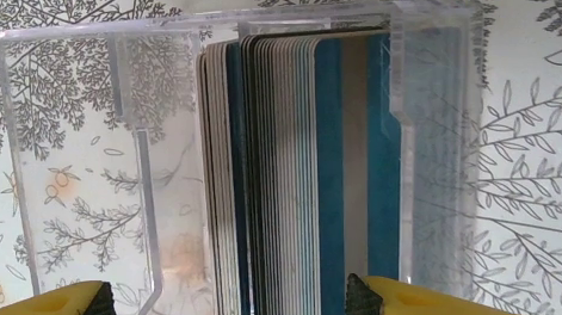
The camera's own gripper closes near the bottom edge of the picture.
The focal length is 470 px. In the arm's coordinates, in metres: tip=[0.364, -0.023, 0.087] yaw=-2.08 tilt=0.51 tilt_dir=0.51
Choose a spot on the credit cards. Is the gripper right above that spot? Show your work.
Credit cards: pixel (298, 218)
Spot straight below the gripper: (279, 242)
Error right in the picture ~ 0.006 m
Error up in the picture ~ 0.007 m
Picture right, in the arm's axes = (cos(yaw), sin(yaw)) = (cos(-2.08), sin(-2.08)) = (-0.487, -0.873)
Picture up, in the arm's axes = (-sin(yaw), cos(yaw)) = (0.873, -0.487)
Move = error right * picture right + error up * picture up = 0.006 * (-0.487, -0.873) + 0.007 * (0.873, -0.487) = (0.003, -0.009) m
Target = tip + move = (0.364, -0.023) + (0.003, -0.009) = (0.367, -0.032) m
Length of the move = sqrt(0.003**2 + (-0.009)**2) = 0.009 m
Lined up (within 0.02 m)? 0.009 < 0.02, so yes
